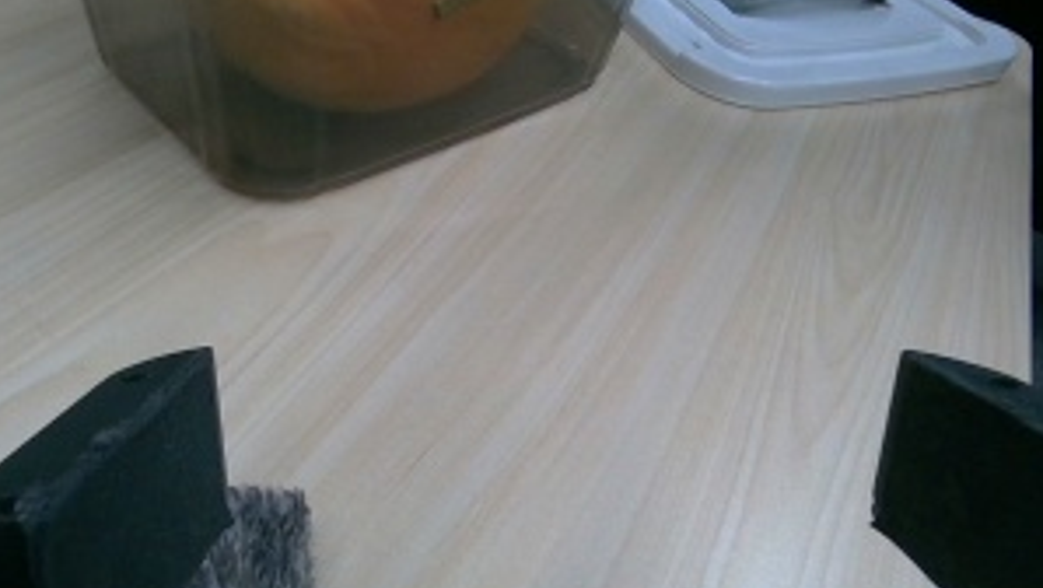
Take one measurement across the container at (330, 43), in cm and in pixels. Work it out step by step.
True size ~ 20.8 cm
Edges: (99, 56), (607, 56)
Size in pixels = 607 - 99 = 508 px
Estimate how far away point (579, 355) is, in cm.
24.0
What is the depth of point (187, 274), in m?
0.235
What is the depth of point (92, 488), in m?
0.067
